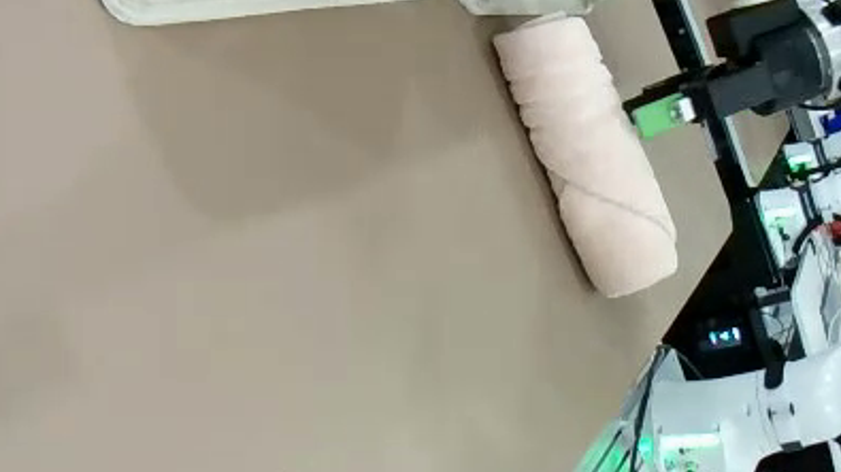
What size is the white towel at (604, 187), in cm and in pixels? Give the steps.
Real span ≈ 21.1 cm
Opposite edges: (538, 22), (645, 289)
Apparent span = √((645 − 538)² + (289 − 22)²) = 288 px
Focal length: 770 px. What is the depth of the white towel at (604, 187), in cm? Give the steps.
Depth = focal length × real span ÷ apparent span = 770 × 21.1 ÷ 288 = 56.4 cm
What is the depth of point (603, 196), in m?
0.551
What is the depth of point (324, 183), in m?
0.363
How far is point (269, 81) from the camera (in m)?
0.346
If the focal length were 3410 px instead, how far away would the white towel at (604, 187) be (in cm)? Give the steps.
Depth = focal length × real span ÷ apparent span = 3410 × 21.1 ÷ 288 = 249.8 cm
